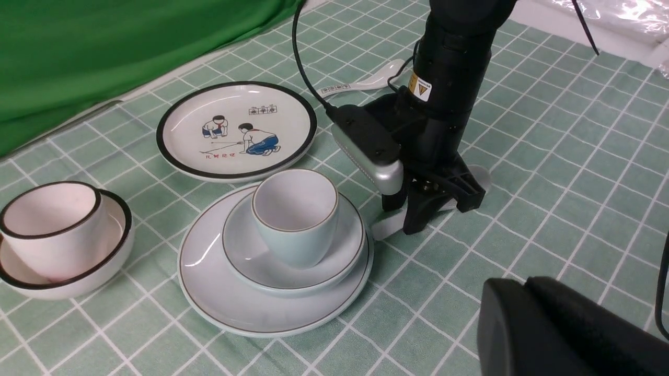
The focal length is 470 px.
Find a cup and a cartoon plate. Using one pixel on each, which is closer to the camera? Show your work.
Cup: at (296, 196), depth ≈ 41.7 cm
Cartoon plate: at (235, 132), depth ≈ 58.7 cm
Comparison: 41.7 < 58.7
Closer: cup
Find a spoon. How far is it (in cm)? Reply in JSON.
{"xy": [375, 82], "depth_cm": 66.2}
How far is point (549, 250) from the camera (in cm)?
47.0
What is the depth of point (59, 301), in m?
0.426
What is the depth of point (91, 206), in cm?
41.1
